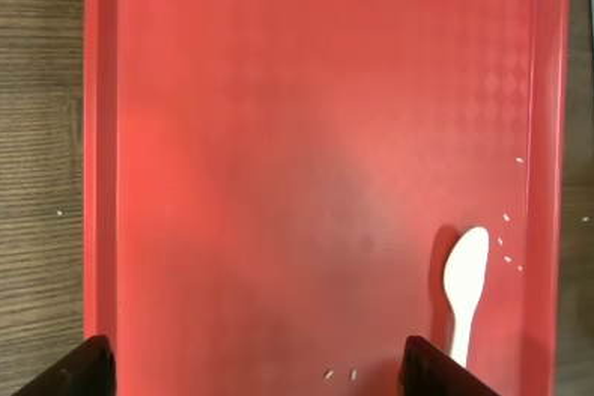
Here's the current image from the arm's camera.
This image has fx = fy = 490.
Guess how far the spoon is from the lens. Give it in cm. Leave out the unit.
29
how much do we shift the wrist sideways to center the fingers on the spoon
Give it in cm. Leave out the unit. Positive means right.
12
